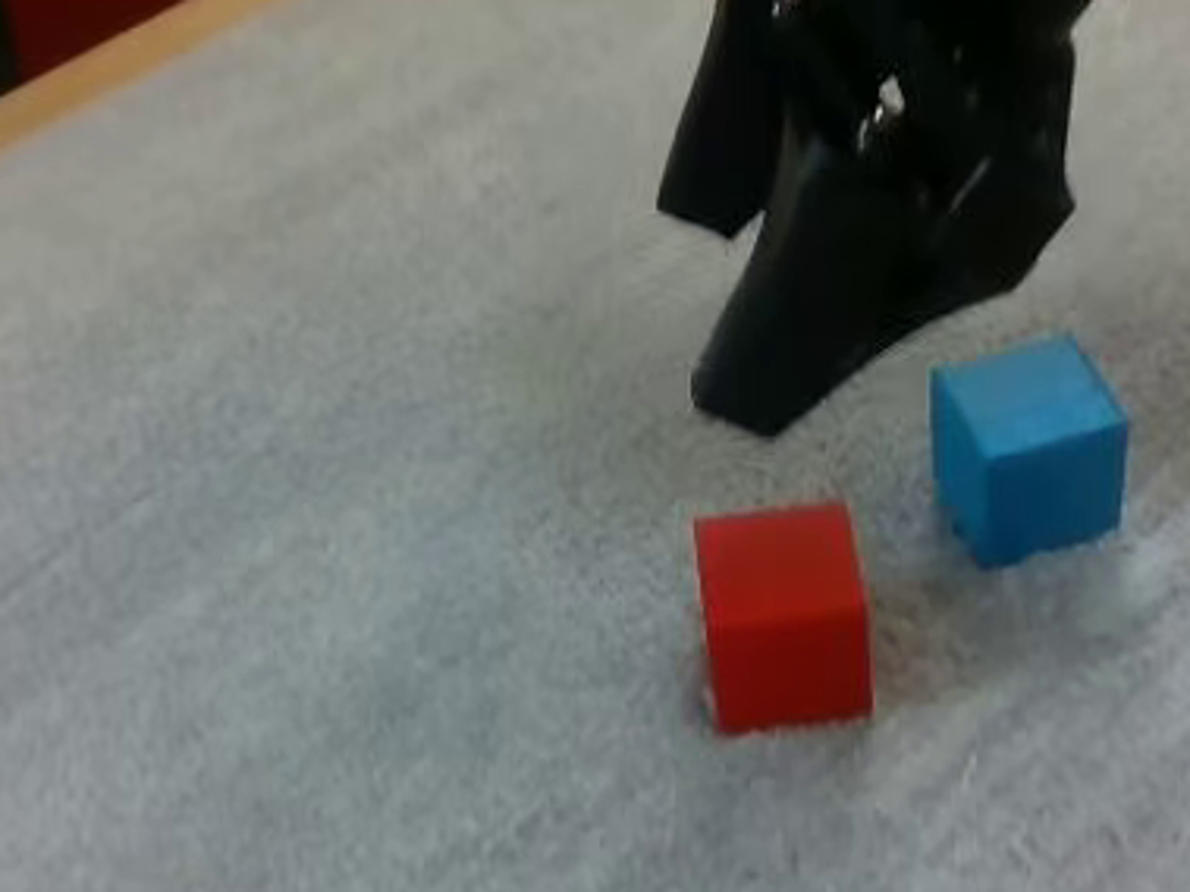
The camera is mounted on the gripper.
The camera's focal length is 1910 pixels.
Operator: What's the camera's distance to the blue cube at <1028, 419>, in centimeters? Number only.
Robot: 43.2
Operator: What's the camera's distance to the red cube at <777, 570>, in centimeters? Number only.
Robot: 40.9
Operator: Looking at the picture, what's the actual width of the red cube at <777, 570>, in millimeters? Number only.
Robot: 33
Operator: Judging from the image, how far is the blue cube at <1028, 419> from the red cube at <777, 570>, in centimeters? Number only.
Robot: 7.1
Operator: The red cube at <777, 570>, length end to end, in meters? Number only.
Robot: 0.047
